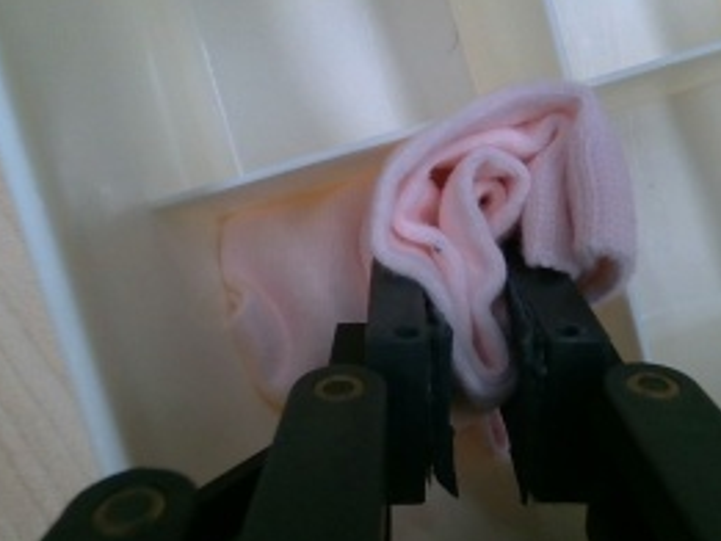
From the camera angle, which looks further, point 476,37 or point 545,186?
point 476,37

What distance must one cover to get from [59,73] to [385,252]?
0.295 ft

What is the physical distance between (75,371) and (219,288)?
43 millimetres

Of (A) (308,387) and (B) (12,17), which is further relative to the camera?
(B) (12,17)

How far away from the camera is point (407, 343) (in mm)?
76

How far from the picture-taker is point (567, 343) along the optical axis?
73mm

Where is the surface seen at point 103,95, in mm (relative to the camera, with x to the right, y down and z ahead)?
(-56, -38, 134)

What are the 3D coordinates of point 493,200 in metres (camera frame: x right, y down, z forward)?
(0.021, -0.011, 0.094)

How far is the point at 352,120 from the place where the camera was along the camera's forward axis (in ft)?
0.44

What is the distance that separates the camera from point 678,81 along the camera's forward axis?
12.9 cm

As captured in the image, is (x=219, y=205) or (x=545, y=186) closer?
(x=545, y=186)

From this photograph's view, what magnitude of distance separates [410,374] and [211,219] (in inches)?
2.42

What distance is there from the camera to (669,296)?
0.14 meters

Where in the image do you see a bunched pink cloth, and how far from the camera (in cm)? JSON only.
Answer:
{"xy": [504, 213], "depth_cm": 9.3}

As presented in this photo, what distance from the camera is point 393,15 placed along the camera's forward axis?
0.13 metres

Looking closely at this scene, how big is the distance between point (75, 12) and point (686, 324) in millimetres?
154

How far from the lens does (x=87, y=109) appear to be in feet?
0.44

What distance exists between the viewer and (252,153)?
135 millimetres
